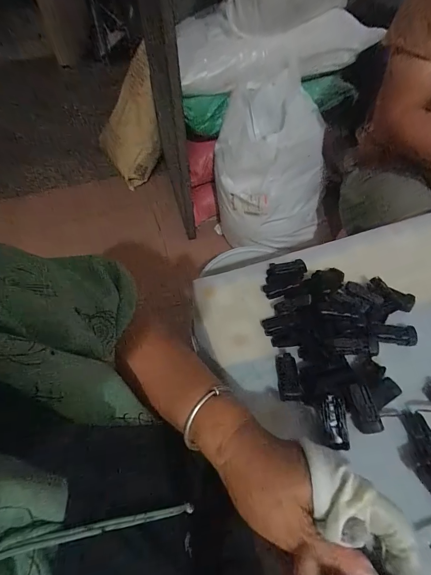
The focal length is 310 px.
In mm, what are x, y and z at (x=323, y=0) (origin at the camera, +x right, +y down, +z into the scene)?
(302, -808, 881)

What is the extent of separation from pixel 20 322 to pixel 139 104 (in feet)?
4.18

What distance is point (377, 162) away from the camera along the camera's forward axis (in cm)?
74.3

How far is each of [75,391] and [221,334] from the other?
19.0 centimetres

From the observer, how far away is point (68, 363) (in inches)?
8.33

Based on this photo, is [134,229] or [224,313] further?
[134,229]

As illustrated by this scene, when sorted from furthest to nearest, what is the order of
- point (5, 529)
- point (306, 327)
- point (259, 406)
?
1. point (306, 327)
2. point (259, 406)
3. point (5, 529)

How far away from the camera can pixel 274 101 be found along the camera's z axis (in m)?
0.95

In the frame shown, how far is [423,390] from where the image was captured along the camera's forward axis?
330mm

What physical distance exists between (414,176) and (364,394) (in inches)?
24.62

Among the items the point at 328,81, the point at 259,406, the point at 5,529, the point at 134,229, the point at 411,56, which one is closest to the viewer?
the point at 5,529

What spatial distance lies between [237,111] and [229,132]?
72 mm

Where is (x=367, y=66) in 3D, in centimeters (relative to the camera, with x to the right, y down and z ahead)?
(47.4, -69.2, 97.8)

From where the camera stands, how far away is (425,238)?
45.9 centimetres

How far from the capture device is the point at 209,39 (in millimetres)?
913

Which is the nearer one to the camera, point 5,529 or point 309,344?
point 5,529

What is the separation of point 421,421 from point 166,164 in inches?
50.46

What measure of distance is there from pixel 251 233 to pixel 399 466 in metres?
0.83

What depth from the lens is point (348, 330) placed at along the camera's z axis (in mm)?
346

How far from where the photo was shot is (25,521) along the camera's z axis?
6.38 inches

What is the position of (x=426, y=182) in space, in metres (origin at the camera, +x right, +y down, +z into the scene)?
(0.475, -0.237, 0.706)

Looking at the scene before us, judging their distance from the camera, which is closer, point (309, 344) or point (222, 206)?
point (309, 344)

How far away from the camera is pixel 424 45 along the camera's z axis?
1.780ft
